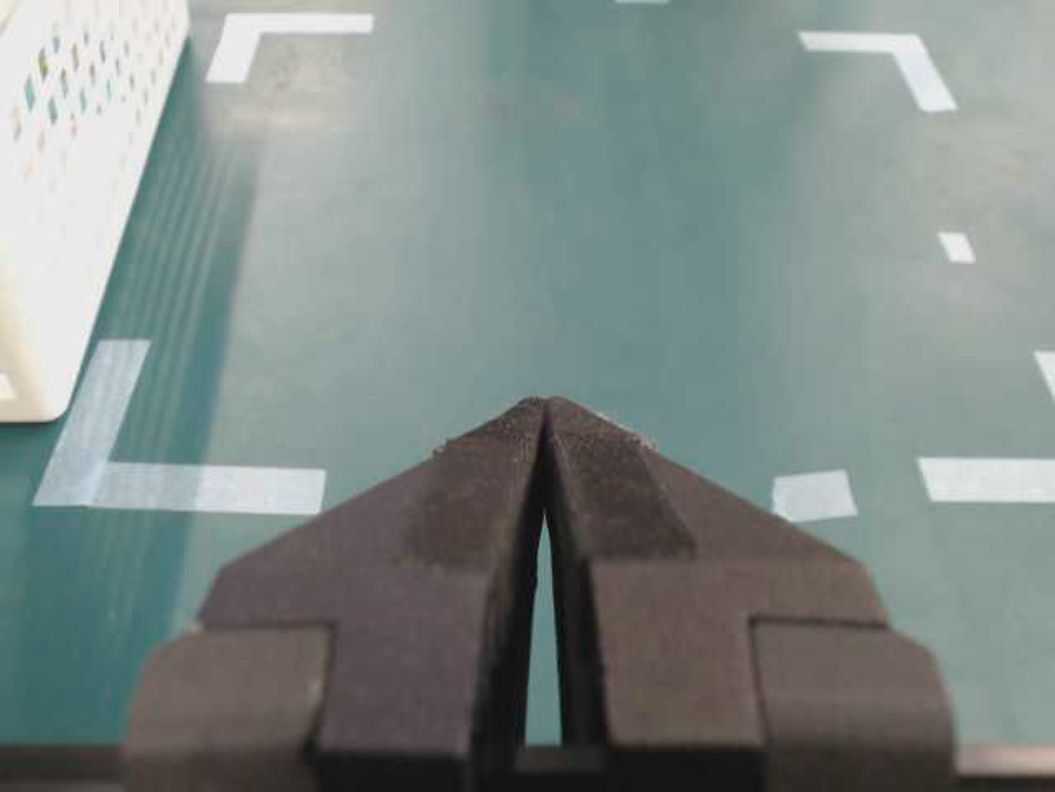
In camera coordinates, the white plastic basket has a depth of 13.9 inches.
